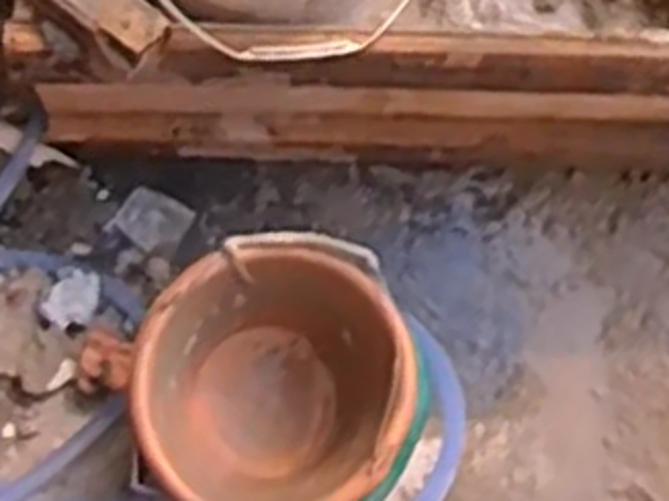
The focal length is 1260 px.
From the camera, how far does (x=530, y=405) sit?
1357 mm

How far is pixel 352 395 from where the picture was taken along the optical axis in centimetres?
128.3

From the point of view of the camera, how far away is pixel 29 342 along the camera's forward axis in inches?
52.21

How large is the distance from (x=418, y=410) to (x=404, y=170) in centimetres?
32.7

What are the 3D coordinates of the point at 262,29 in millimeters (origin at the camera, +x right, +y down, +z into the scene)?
(-65, -200, 1126)

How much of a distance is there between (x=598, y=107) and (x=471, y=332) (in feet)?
0.91

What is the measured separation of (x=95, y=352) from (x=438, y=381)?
0.37 m

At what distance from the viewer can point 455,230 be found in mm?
1387

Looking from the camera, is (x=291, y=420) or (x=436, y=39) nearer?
(x=436, y=39)

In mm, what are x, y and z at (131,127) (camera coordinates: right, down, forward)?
(-212, -129, 1316)

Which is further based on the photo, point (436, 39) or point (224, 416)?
point (224, 416)

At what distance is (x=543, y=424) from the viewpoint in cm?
135.4

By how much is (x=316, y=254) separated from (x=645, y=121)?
42.3 centimetres

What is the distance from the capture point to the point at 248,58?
1087 mm

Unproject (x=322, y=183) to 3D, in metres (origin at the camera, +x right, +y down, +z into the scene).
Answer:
(-0.013, -0.074, 1.379)

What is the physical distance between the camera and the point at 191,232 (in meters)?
1.37

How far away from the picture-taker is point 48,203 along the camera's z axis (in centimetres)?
135.5

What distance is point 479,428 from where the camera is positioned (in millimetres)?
1351

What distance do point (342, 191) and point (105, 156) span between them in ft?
0.85

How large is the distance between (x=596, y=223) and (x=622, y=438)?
0.23 meters
